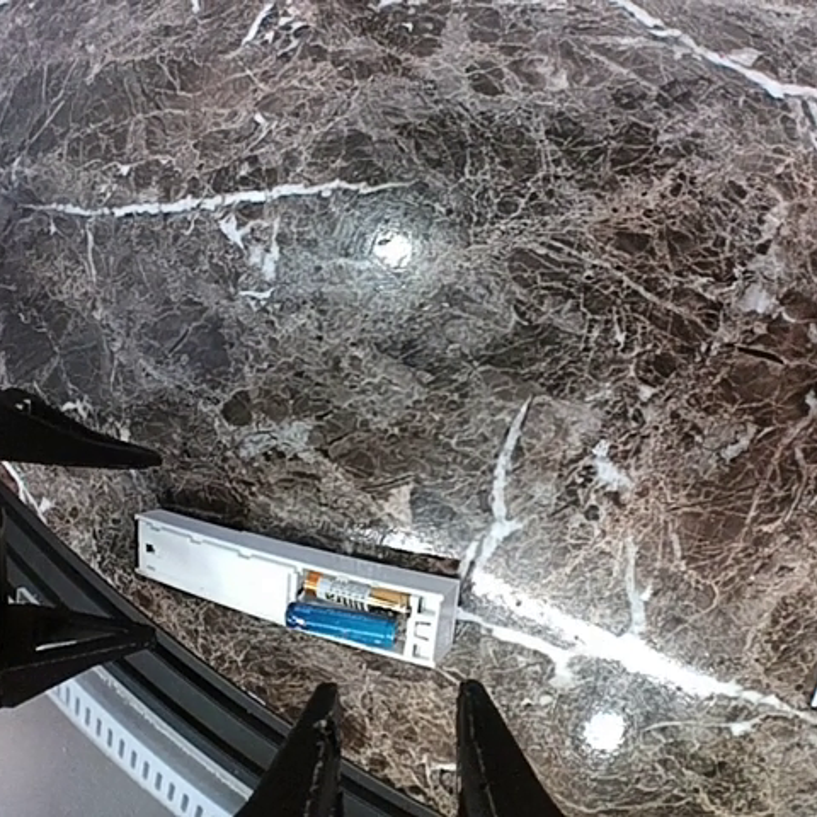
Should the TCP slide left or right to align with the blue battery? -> Left
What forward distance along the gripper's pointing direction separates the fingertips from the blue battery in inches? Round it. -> 4 inches
